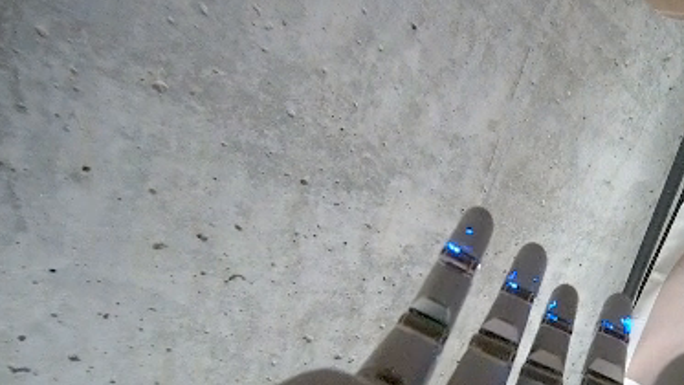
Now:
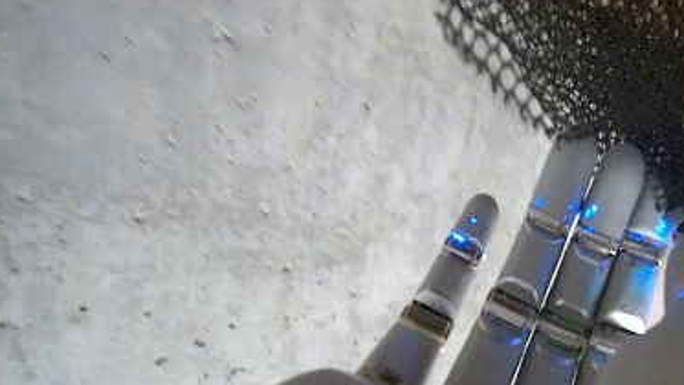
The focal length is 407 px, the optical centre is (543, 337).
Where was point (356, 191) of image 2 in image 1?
[389, 116]
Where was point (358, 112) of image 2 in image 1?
[403, 31]
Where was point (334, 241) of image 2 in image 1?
[358, 163]
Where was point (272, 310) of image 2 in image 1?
[282, 222]
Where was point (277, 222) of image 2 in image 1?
[302, 128]
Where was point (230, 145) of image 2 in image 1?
[265, 31]
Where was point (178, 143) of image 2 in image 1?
[211, 15]
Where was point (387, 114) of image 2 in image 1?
[434, 41]
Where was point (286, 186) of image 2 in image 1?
[317, 91]
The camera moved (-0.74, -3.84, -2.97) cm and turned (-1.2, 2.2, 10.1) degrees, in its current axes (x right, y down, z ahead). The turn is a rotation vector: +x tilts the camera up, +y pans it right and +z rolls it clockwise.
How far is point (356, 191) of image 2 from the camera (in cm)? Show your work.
In image 1: (389, 116)
Lens distortion: small, but non-square pixels can throw off triangulation
Depth by eye ≈ 41.1 cm
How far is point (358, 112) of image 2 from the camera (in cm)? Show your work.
In image 1: (403, 31)
Lens distortion: small, but non-square pixels can throw off triangulation
Depth by eye ≈ 38.2 cm
